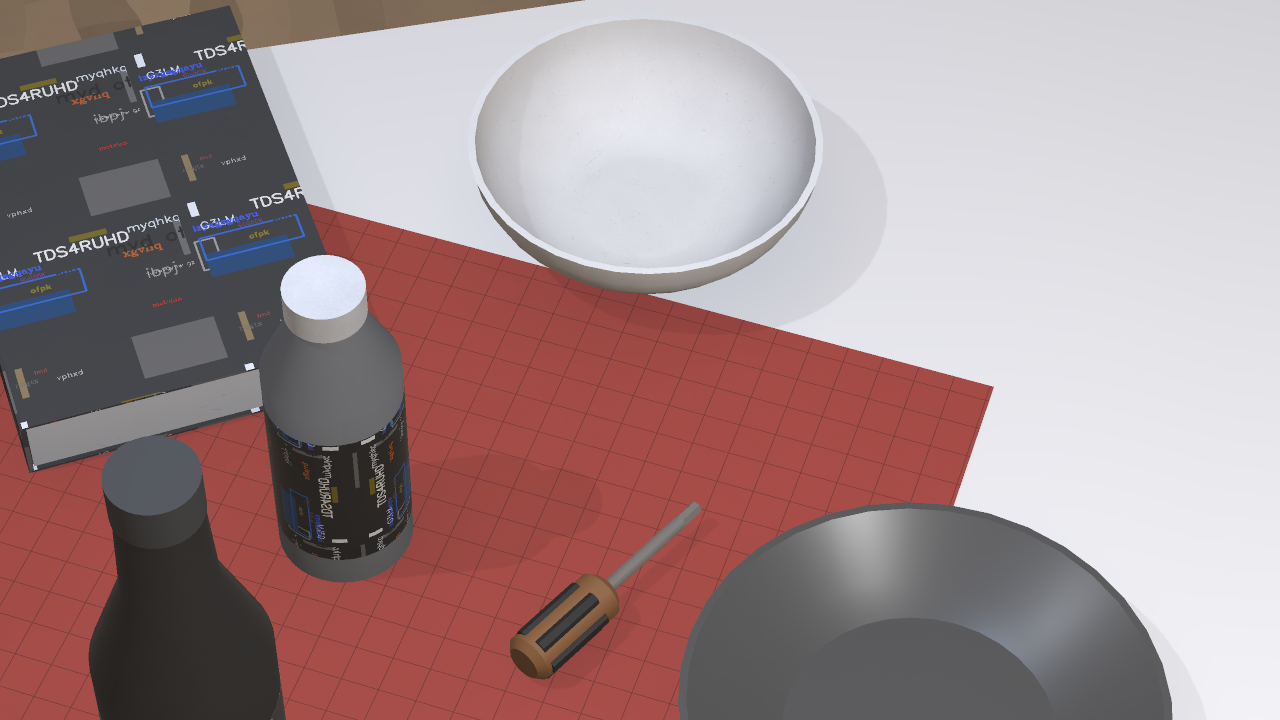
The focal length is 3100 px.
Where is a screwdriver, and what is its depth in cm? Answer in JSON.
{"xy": [582, 610], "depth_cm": 115.5}
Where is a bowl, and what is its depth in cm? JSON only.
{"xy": [645, 152], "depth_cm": 132.5}
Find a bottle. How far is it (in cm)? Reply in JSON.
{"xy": [336, 426], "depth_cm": 111.2}
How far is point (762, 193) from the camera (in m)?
1.302
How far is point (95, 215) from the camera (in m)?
1.266
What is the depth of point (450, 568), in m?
1.191
